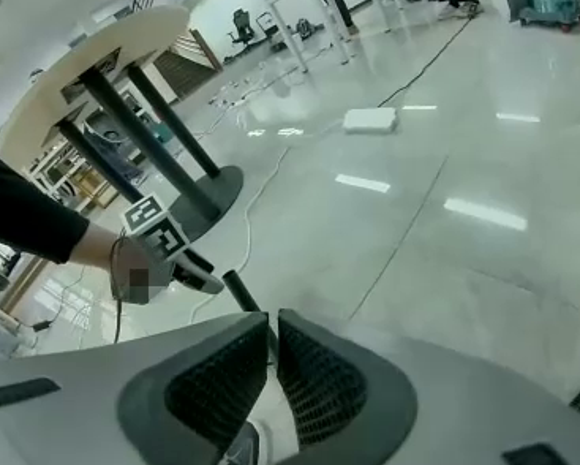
<question>If I'm looking through this camera, how far away is the spot at (389, 29)?</question>
<answer>170.4 centimetres</answer>
<question>If I'm looking through this camera, how far away is the spot at (489, 214)?</question>
<answer>46.8 centimetres</answer>
<question>If I'm looking through this camera, how far away is the spot at (389, 222)?</question>
<answer>59.8 centimetres</answer>
<question>If I'm looking through this camera, how far away is the spot at (301, 255)?</question>
<answer>67.3 centimetres</answer>
